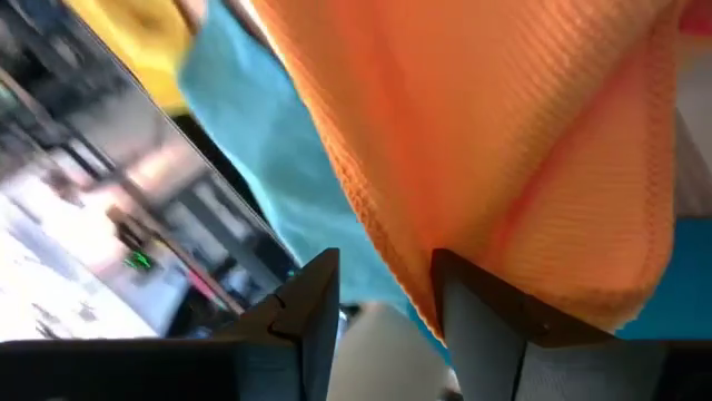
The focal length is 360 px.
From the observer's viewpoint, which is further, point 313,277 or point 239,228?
point 239,228

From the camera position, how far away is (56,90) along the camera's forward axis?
2964mm

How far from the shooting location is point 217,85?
279mm

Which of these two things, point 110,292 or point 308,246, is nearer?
point 308,246

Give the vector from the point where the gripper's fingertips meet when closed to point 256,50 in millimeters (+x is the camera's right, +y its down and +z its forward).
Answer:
(-79, -122, 131)

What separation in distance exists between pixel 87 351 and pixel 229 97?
0.887 feet

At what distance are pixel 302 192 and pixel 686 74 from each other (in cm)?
22.3

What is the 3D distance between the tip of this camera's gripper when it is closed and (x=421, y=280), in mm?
11

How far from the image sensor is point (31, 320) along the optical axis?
3055mm

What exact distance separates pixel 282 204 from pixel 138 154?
3.489 m

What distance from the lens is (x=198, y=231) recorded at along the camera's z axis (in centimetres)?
321.4

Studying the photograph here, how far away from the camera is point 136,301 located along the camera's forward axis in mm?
3135

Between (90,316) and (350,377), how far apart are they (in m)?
3.779

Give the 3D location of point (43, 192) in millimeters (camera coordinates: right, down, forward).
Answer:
(-2700, -98, 3055)

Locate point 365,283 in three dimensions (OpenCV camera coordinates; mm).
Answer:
(5, 62, 282)

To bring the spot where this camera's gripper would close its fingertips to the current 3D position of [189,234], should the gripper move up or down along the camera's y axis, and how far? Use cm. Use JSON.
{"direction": "down", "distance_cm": 25.6}

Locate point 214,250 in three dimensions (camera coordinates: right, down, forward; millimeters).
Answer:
(-1296, 416, 3225)

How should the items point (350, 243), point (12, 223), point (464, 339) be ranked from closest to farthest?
1. point (464, 339)
2. point (350, 243)
3. point (12, 223)

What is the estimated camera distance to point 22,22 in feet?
9.244

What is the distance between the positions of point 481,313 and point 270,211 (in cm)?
24.6

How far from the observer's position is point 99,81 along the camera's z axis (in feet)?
10.154

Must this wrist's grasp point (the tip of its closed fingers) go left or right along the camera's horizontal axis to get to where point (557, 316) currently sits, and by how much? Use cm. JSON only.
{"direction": "right", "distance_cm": 2.6}

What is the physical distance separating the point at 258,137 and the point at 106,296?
12.132 ft

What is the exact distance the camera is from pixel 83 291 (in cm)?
312.8

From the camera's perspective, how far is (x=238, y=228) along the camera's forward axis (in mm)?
3246

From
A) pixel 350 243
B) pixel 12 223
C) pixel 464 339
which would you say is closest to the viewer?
pixel 464 339

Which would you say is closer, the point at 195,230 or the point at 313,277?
the point at 313,277
